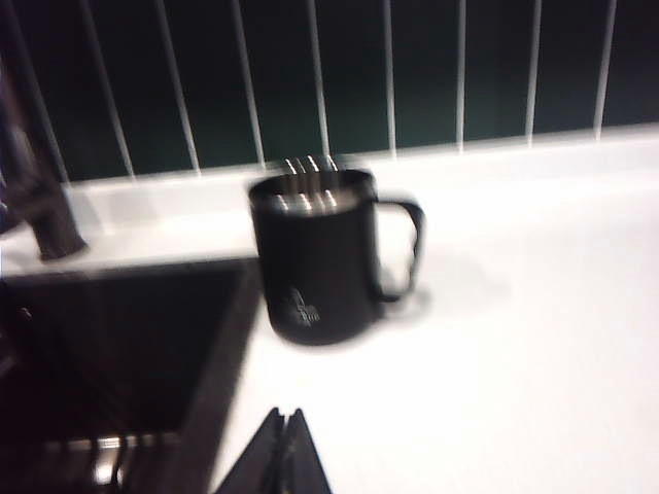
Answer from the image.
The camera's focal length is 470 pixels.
The camera is separated from the mug near column 314, row 215 by 271 mm.
